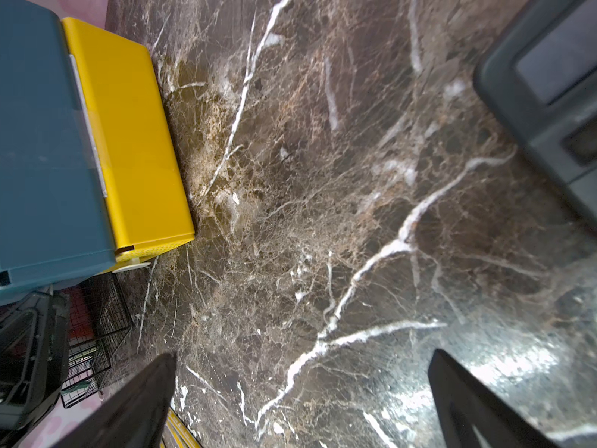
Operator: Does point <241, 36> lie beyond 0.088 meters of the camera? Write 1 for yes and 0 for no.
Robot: 1
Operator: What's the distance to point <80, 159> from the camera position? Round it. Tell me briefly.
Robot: I'd estimate 0.22 meters.
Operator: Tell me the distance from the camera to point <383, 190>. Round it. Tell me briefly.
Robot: Estimated at 0.15 meters.
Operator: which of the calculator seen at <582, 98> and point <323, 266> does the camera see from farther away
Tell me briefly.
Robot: Point <323, 266> is further.
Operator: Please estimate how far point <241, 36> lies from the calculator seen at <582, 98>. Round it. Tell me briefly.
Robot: About 0.21 meters.
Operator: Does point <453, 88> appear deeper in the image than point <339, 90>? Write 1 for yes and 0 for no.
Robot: 0
